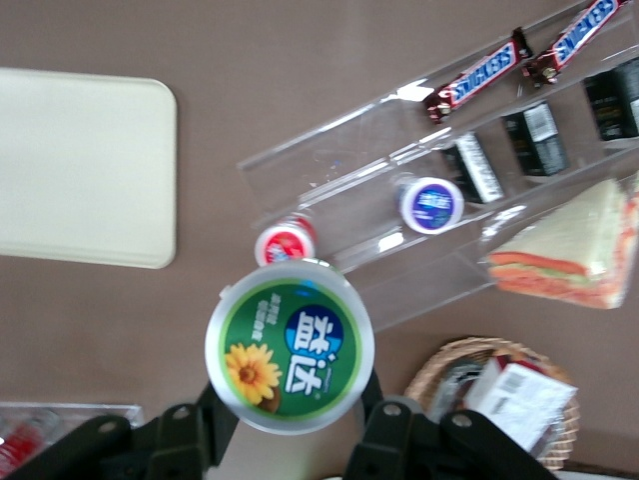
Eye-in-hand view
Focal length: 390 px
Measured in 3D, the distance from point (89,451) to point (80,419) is 0.68 meters.
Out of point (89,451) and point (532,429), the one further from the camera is point (532,429).
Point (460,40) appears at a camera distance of 0.49 meters.
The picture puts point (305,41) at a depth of 0.51 meters.
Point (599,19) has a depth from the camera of 0.45 meters.
